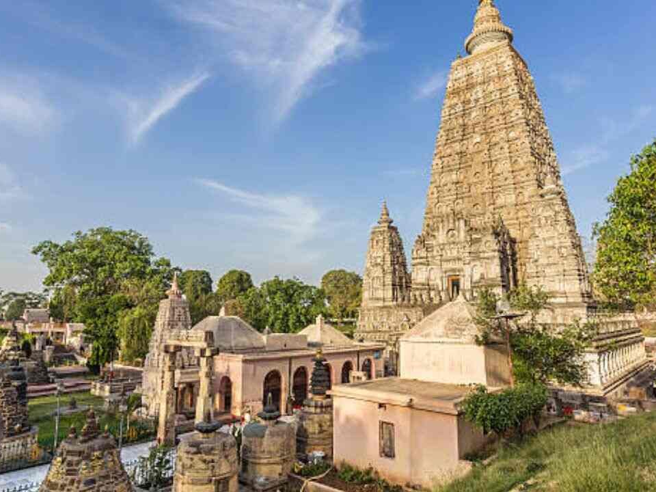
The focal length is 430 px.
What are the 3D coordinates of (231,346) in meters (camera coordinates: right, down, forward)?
(-5.27, 5.49, 23.31)

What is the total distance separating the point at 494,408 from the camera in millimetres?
10273

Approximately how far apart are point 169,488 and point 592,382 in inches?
810

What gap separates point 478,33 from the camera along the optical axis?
132 feet

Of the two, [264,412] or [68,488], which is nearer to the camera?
[68,488]

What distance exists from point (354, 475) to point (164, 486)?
579 centimetres

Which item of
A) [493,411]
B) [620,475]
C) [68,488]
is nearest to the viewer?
[620,475]

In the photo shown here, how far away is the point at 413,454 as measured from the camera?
36.6 ft

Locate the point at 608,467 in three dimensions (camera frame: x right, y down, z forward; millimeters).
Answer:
(4384, 3458, 6718)

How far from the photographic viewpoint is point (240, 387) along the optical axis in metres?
21.4

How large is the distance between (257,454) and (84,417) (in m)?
13.3

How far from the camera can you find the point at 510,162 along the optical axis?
114 ft

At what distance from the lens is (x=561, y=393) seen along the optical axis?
20.9 metres

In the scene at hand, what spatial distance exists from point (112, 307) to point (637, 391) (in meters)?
39.3

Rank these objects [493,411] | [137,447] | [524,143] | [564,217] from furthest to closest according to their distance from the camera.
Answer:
[524,143] > [564,217] > [137,447] > [493,411]

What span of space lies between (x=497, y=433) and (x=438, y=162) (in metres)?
31.0

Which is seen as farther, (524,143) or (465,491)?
(524,143)

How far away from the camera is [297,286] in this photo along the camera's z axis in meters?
49.2

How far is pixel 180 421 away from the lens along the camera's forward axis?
19234mm

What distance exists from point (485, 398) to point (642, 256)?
5.14 m

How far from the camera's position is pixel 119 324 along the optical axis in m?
35.5

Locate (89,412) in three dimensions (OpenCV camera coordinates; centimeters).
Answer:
(-484, 337, 858)

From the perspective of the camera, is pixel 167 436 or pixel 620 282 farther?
pixel 167 436
